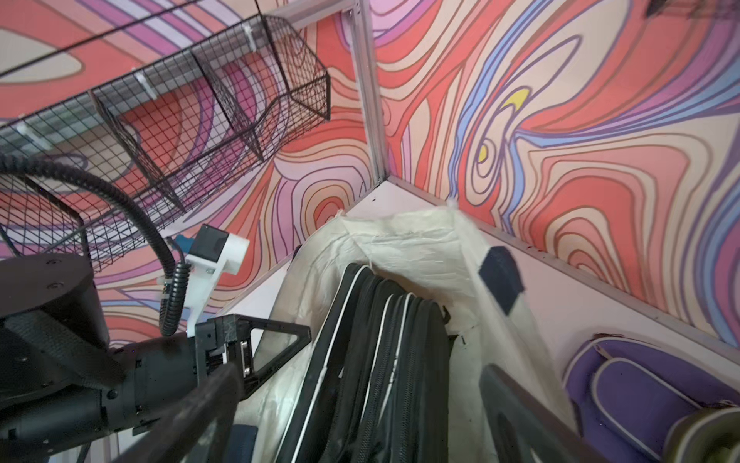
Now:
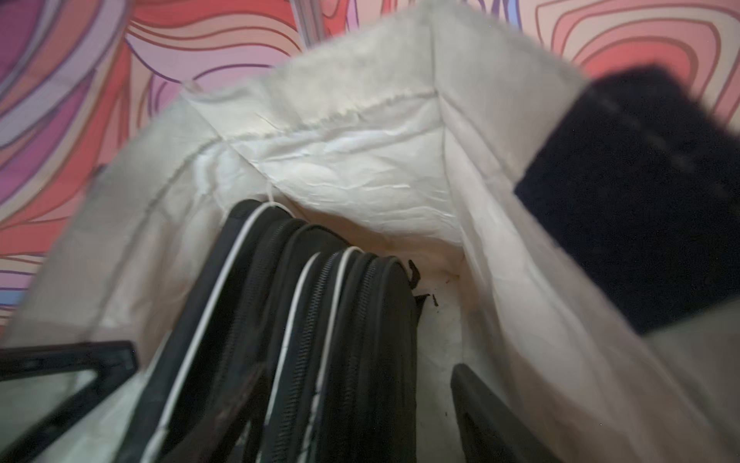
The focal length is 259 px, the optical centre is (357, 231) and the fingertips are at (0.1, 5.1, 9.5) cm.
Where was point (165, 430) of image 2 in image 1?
[326, 367]
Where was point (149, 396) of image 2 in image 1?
[318, 352]
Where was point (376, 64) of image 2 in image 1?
[431, 218]
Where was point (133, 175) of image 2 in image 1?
[309, 250]
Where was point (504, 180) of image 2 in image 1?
[476, 268]
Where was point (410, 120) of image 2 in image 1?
[444, 236]
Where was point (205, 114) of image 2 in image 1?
[346, 224]
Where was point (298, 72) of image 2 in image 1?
[397, 217]
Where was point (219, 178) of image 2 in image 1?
[341, 251]
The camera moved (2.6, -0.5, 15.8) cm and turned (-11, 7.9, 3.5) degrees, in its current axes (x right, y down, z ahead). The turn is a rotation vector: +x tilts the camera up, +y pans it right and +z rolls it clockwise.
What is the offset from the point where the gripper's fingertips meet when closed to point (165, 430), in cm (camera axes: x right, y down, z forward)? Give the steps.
Same point in image 1: (326, 367)
Lens distortion: small
Without the rotation = (326, 367) rotated by (11, -7.9, -3.5) degrees = (299, 314)
Shift in x = 299 - 165 = 134 px
Pixels from centre = 299 - 357 = -58 px
Depth = (focal length * move right - pixels from centre * move ahead) / shift = (259 * 2.6 - (-58) * 15.8) / 134 = (673.4 - (-916.4)) / 134 = 1589.8 / 134 = 11.9 cm
Right of the camera: about -8.8 cm
Down from the camera: about 8.6 cm
From the fingertips = (right, down, depth) - fingertips = (-8.8, 8.6, 11.9) - (0.1, 5.1, 9.5) = (-8.9, 3.5, 2.4) cm
Is that point where the fingertips would close? no
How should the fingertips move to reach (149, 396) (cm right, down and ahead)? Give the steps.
Same point in image 1: (318, 352)
Lens distortion: small
Without the rotation = (318, 352) rotated by (11, -7.9, -3.5) degrees = (290, 301)
Shift in x = 290 - 149 = 141 px
Pixels from centre = 290 - 357 = -67 px
Depth = (focal length * move right - pixels from centre * move ahead) / shift = (259 * 2.6 - (-67) * 15.8) / 141 = (673.4 - (-1058.6)) / 141 = 1732 / 141 = 12.3 cm
Right of the camera: about -9.9 cm
Down from the camera: about 7.3 cm
From the fingertips = (right, down, depth) - fingertips = (-9.9, 7.3, 12.3) - (0.1, 5.1, 9.5) = (-10.0, 2.2, 2.8) cm
Is that point where the fingertips would close? no
